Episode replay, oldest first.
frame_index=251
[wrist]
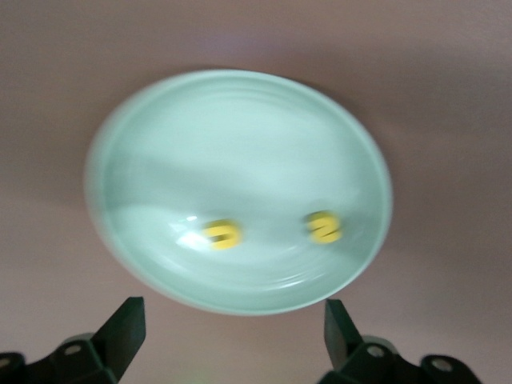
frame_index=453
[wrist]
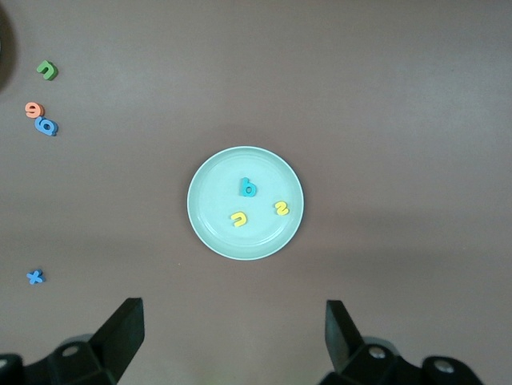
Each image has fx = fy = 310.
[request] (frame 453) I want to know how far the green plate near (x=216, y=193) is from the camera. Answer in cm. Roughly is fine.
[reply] 54 centimeters
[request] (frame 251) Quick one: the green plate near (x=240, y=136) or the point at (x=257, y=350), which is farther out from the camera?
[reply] The point at (x=257, y=350)
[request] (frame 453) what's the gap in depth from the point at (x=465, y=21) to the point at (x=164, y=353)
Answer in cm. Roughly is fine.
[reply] 11 centimeters
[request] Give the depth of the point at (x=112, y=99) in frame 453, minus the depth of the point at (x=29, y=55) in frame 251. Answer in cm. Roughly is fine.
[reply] 33 centimeters
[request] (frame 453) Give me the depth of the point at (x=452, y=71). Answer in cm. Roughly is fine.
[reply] 51 centimeters
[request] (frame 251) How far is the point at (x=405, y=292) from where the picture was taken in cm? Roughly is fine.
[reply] 28 centimeters
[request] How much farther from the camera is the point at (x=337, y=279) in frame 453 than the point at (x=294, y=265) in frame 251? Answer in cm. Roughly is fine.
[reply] 32 centimeters
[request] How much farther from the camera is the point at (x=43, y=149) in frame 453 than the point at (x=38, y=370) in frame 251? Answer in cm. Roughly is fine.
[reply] 44 centimeters
